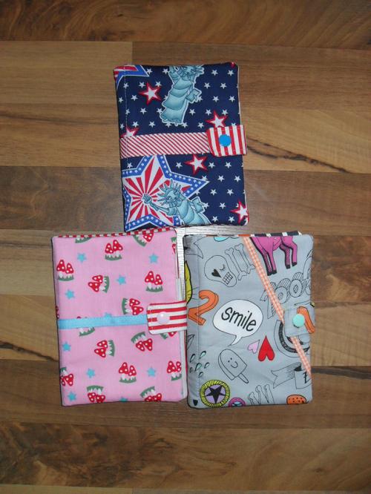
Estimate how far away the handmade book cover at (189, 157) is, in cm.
49.5
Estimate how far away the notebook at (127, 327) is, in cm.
49.5
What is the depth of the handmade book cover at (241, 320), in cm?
49.5
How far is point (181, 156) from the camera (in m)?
0.484
